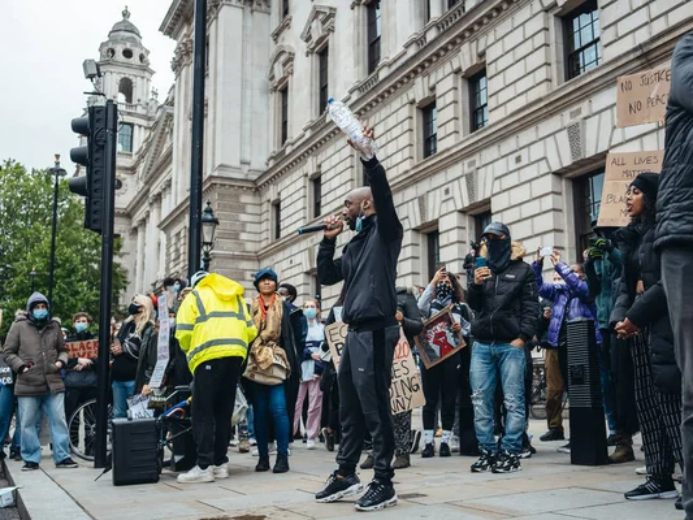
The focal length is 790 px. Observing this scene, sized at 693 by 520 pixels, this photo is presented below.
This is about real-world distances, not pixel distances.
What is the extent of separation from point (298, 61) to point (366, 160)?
96.1 ft

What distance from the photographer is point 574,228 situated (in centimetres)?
1722

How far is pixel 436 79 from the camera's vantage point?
22.4 meters

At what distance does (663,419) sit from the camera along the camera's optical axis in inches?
194

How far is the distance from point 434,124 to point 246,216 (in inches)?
576

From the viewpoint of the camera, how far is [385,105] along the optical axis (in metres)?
25.4

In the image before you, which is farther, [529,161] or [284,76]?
[284,76]

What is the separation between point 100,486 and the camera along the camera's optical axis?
688 cm

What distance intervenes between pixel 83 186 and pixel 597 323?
18.4 feet

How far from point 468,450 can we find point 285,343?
2271 millimetres

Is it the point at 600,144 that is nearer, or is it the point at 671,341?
the point at 671,341

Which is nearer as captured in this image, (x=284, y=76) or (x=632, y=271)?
(x=632, y=271)

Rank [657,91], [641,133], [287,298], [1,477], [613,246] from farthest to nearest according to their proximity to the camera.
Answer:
[641,133], [287,298], [1,477], [657,91], [613,246]

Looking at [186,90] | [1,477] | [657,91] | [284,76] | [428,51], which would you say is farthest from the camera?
[186,90]

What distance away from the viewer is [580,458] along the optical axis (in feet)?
22.5

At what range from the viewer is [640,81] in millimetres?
7656

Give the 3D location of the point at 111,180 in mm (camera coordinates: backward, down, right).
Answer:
(-8556, -865, -2545)

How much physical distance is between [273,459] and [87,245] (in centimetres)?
4977

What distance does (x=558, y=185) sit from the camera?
17.4 m

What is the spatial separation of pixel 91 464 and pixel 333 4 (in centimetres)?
2418

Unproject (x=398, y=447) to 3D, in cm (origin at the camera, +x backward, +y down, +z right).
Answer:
(-735, 175, 49)

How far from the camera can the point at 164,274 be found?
49896mm

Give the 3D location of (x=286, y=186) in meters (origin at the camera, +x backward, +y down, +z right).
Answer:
(-33.22, -3.09, -2.52)
